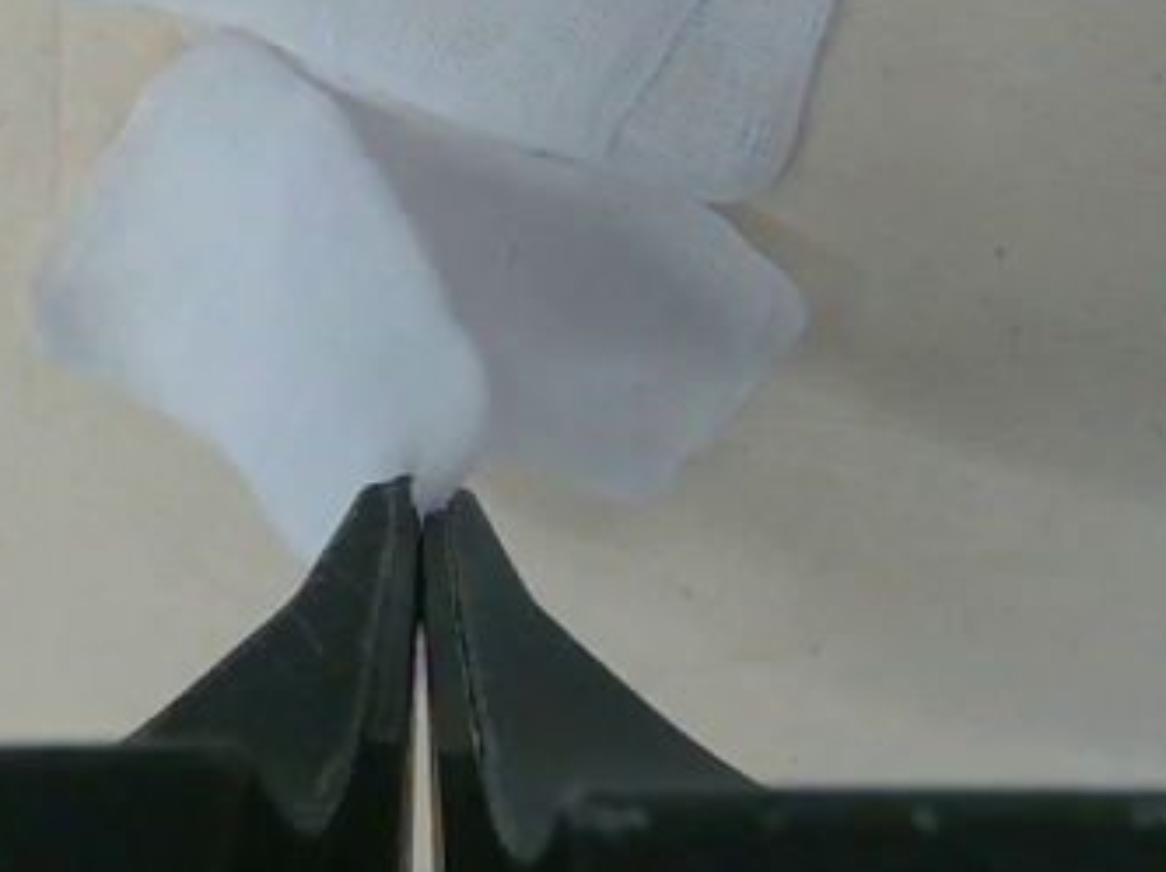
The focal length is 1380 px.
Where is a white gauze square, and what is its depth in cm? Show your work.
Location: (285, 309)
Edges: (68, 221), (690, 449)
Size in pixels = √((690 - 68)² + (449 - 221)²) = 662 px
True size ≈ 8.5 cm
Distance = focal length · true size / size in pixels = 1380 · 8.5 / 662 = 17.7 cm
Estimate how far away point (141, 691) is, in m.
0.24
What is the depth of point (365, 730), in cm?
8.2
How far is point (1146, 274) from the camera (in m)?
0.14
